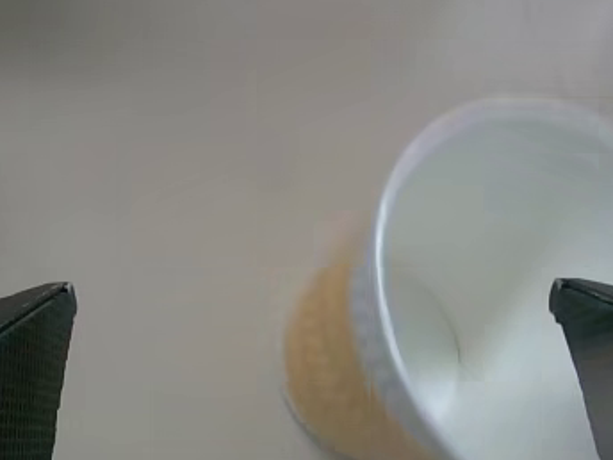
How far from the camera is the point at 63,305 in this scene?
9.3 cm

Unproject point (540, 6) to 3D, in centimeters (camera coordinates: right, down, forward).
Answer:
(9.7, -9.3, 30.1)

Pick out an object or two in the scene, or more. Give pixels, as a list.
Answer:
- cup (524, 312)

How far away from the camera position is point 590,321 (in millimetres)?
95

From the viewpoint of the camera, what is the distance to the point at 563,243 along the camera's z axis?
170 millimetres

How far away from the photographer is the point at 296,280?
0.22 meters

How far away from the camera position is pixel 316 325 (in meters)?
0.18

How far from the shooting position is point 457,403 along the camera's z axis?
0.20m

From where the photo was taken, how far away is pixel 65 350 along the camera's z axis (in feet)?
0.31

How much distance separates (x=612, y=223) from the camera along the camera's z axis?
6.37 inches
